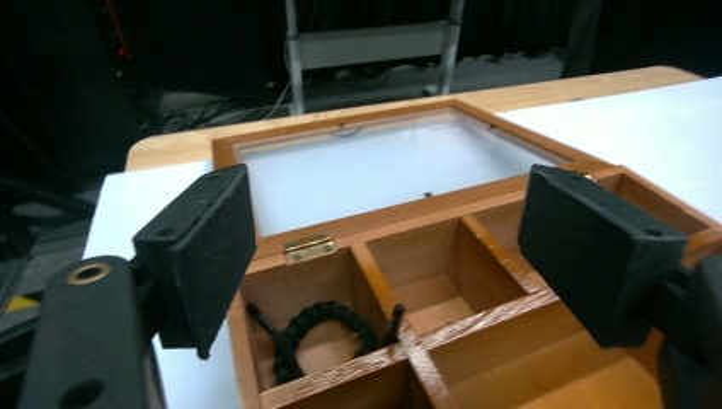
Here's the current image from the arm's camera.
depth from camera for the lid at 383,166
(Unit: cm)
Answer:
31.7 centimetres
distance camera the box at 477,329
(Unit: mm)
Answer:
155 millimetres
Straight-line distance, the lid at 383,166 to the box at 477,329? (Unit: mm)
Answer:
186 millimetres
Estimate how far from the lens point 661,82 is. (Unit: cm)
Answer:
52.9 centimetres
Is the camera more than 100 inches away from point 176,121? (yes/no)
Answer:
no
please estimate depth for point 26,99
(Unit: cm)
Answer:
117.1 centimetres
